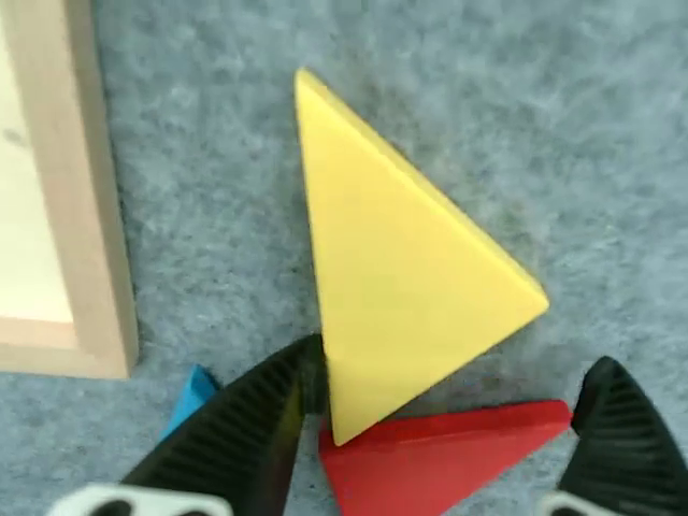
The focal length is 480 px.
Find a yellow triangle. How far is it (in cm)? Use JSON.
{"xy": [398, 270], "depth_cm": 9.3}
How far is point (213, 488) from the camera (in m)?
0.08
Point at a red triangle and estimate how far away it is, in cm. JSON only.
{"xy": [430, 457], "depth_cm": 13.1}
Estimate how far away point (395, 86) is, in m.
0.08
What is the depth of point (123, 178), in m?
0.09
